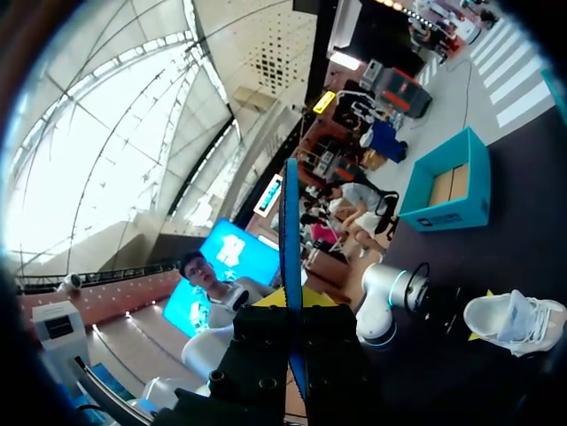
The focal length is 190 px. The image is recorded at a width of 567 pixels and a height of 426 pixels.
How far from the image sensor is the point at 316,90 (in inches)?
215.92

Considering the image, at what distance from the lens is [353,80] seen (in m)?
4.718

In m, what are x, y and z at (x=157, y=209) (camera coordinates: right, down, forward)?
(-3.961, -0.269, 4.269)

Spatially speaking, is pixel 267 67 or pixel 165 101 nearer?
pixel 165 101

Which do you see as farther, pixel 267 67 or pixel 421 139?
pixel 267 67

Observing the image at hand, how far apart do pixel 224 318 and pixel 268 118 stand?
632.7 centimetres

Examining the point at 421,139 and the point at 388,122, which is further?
the point at 388,122

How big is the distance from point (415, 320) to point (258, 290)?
0.896 metres

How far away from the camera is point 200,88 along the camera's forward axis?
3.642 m

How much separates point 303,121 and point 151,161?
5.448 meters

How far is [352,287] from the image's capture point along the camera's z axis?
2.671 meters

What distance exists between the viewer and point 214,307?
0.901 m

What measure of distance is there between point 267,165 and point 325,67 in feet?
14.357

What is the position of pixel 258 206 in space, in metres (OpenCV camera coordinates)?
(-1.421, -0.458, 6.975)

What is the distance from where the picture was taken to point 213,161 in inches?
216.88

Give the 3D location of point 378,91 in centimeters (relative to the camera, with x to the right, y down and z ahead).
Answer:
(170.5, -259.8, 291.2)

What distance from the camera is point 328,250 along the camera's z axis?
11.287 ft

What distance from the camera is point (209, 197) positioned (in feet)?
19.320

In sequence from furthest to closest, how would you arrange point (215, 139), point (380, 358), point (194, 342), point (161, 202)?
point (215, 139), point (161, 202), point (380, 358), point (194, 342)

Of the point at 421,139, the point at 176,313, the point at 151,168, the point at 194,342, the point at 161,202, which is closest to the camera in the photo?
the point at 194,342

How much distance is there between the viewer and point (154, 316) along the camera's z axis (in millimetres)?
2308

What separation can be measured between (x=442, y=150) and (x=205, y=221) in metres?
6.654

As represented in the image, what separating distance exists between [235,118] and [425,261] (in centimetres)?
668.0
